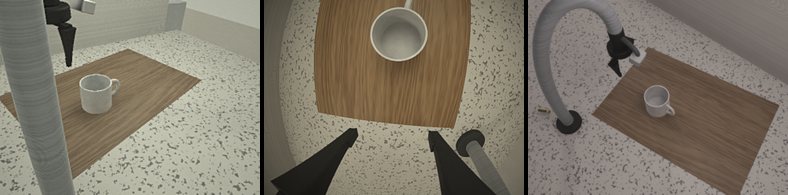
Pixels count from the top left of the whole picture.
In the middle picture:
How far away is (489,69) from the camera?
236 mm

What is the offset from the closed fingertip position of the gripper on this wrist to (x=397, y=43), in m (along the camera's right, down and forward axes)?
(0.007, -0.145, 0.138)

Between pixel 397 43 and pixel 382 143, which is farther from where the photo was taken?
pixel 382 143

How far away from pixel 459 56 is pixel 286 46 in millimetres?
498

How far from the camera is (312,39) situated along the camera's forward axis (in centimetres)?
26.1

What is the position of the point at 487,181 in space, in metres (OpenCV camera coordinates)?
(0.177, 0.164, 0.151)

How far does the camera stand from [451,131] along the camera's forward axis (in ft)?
0.967

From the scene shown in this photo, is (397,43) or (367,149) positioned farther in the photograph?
(367,149)

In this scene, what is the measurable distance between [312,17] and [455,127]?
49.1cm

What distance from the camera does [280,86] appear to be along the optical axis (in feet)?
1.045

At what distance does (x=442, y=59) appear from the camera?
0.246 meters

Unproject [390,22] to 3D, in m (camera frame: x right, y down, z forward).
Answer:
(-0.008, -0.150, 0.218)

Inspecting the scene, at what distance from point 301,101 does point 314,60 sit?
142 millimetres

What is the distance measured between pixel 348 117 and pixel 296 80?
0.207 meters

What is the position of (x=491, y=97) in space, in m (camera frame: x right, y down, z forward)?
(0.255, 0.001, 0.255)

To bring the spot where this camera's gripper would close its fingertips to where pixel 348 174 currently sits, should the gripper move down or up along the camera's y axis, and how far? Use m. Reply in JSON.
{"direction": "down", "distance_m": 0.260}

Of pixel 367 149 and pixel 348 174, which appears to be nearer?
pixel 367 149

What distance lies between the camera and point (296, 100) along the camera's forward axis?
0.322 m

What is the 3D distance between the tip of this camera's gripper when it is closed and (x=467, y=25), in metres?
0.279

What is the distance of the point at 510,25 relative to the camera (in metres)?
0.187

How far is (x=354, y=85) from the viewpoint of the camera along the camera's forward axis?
285 millimetres

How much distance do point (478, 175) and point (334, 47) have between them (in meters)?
0.644

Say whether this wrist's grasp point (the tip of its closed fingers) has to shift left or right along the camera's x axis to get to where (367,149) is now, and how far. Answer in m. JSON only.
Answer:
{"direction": "left", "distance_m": 0.079}

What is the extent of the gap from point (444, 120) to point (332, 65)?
0.312 meters

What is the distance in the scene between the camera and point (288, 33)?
0.260 metres
